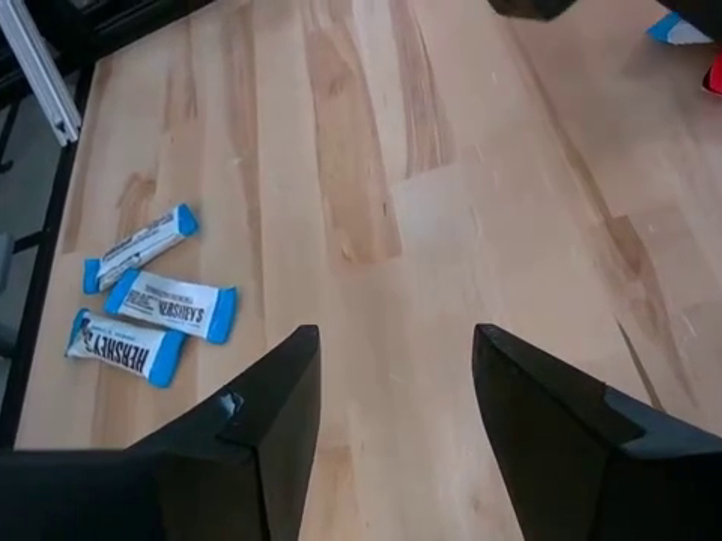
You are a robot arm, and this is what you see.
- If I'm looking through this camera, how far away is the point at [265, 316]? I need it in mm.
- The point at [265, 316] lies at roughly 283mm from the camera.
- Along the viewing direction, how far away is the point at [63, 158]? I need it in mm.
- The camera depth at the point at [63, 158] is 440mm.
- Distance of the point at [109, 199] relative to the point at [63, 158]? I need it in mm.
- As the crow flies, the point at [63, 158] to the point at [109, 199] is 98mm.
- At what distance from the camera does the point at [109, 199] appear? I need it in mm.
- From the lens, the point at [109, 199] is about 388mm away.
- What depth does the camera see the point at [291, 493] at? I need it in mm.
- The range from the camera to the point at [291, 493] is 76mm.
